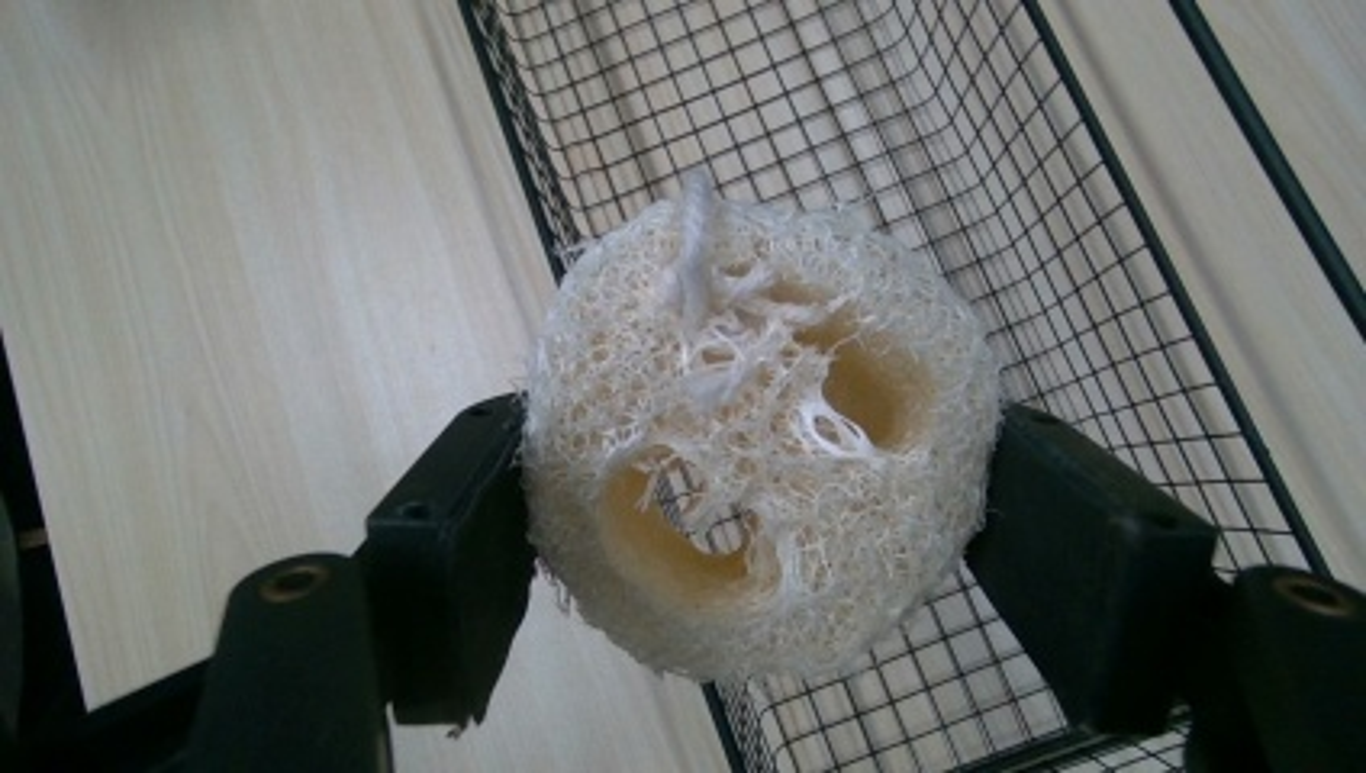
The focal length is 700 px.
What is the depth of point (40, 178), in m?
0.300
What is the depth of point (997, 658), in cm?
23.6
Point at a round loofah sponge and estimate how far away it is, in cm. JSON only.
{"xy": [765, 388], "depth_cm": 7.5}
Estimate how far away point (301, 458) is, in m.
0.271
